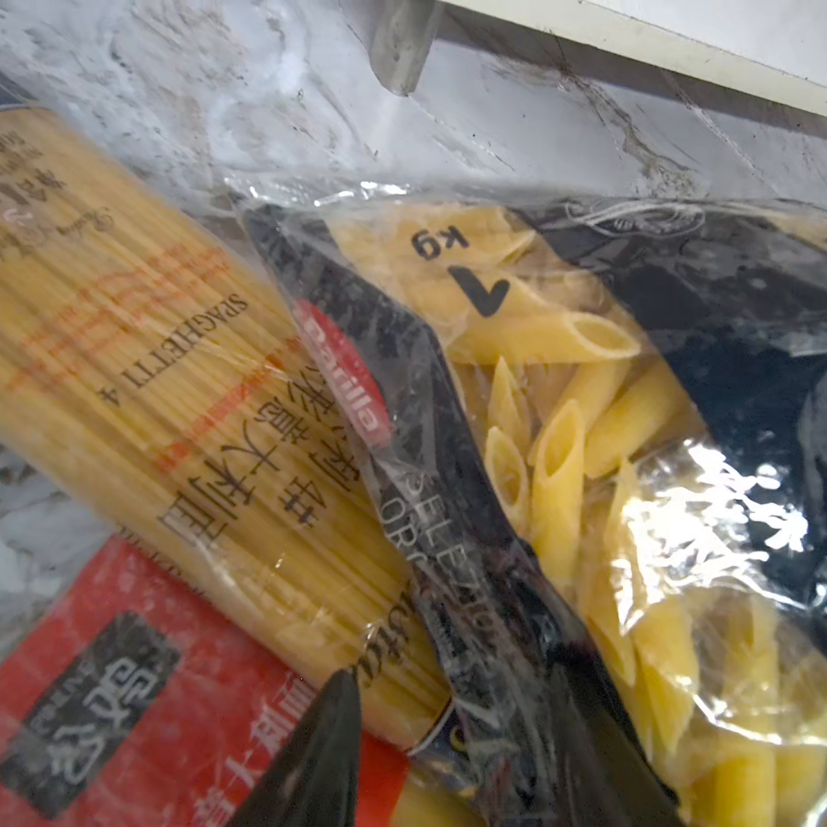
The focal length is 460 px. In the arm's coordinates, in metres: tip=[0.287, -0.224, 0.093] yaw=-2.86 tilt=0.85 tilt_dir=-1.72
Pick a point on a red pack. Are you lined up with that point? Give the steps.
Red pack: pixel (131, 721)
Where the gripper would land if it went straight down: (416, 685)
Gap right in the image ≈ -0.060 m
Gap up in the image ≈ -0.007 m
Image right, in the arm's axes = (cos(yaw), sin(yaw)) = (cos(-2.86), sin(-2.86)) = (-0.961, -0.278)
Image up, in the arm's axes = (-sin(yaw), cos(yaw)) = (0.278, -0.961)
Move = gap right × image right + gap up × image up = -0.060 × (-0.961, -0.278) + (-0.007) × (0.278, -0.961) = (0.056, 0.023) m
New position = tip + move = (0.287, -0.224) + (0.056, 0.023) = (0.343, -0.201) m
Distance to move = √(0.056² + 0.023²) = 0.061 m
Lined up (within 0.02 m)? 0.061 ≥ 0.02, so no
